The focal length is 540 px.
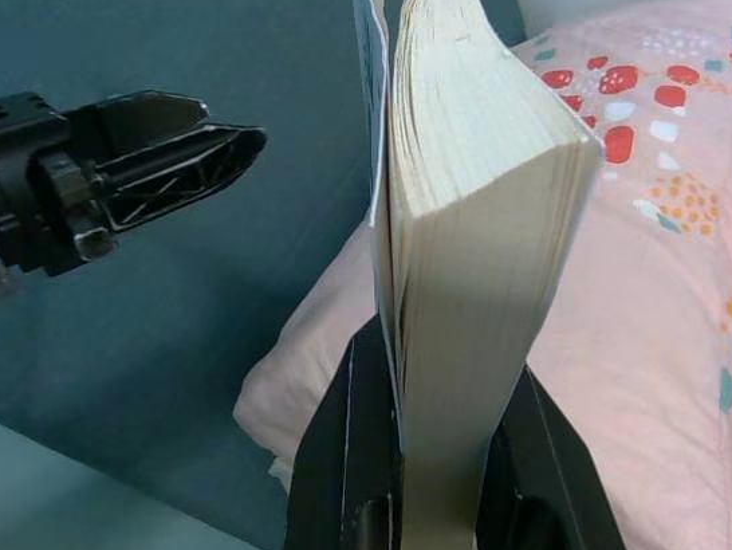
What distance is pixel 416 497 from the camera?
75 mm

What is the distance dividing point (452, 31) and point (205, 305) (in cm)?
43.9

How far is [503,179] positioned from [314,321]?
0.401 metres

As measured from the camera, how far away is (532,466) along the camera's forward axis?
0.067 metres

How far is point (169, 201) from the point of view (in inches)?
8.03

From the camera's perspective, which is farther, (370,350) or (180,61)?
(180,61)

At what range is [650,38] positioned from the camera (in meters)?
0.519

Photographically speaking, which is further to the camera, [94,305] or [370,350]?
[94,305]

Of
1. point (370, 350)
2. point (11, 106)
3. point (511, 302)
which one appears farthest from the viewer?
point (11, 106)

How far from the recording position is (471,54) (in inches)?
3.27

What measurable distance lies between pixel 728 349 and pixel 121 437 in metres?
0.448

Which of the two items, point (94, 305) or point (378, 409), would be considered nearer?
point (378, 409)

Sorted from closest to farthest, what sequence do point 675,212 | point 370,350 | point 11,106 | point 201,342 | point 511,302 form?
point 511,302 → point 370,350 → point 11,106 → point 675,212 → point 201,342

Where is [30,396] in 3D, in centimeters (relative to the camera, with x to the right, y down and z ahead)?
(-24.0, 8.7, 39.8)

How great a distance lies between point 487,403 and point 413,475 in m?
0.015

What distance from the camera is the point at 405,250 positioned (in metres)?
0.057

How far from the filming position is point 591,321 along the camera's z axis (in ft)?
1.100

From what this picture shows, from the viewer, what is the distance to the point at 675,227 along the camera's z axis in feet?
1.211

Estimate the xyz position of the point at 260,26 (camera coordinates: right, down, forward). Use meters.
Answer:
(-0.096, -0.227, 0.493)

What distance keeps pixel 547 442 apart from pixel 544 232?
29 millimetres

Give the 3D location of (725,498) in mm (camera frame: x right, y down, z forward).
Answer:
(179, 111, 269)

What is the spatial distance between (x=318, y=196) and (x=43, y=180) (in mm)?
406

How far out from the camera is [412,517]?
77mm
